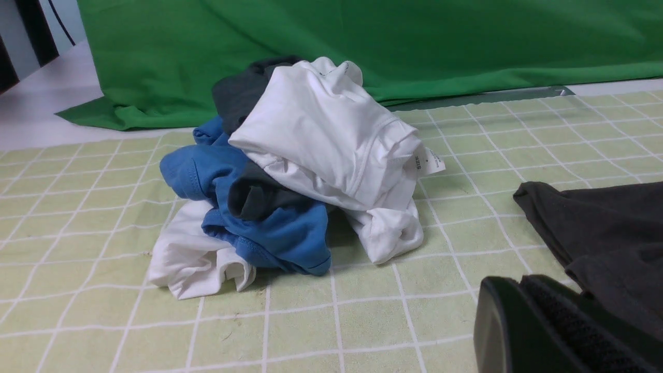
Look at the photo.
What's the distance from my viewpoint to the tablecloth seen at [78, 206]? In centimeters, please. Looks like 44.7 centimeters.
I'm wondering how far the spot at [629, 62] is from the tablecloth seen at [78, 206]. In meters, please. About 0.687 meters apart.
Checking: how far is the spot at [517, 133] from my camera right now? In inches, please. About 20.5 inches.
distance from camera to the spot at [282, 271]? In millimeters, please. It's about 355 millimeters away.
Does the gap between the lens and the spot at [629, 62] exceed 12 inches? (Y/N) Y
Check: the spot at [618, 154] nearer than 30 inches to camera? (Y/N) Y
